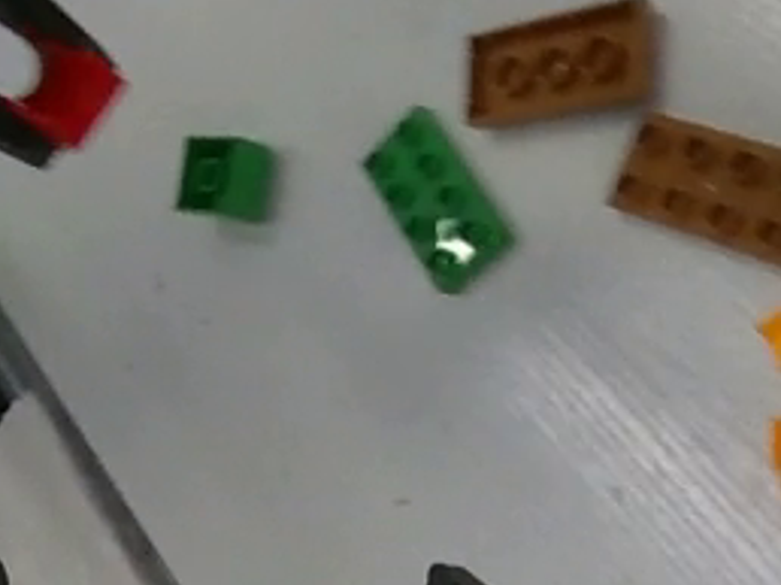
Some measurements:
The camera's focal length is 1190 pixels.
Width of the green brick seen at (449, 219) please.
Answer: About 2.9 centimeters.
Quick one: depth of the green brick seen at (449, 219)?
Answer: About 42.0 centimeters.
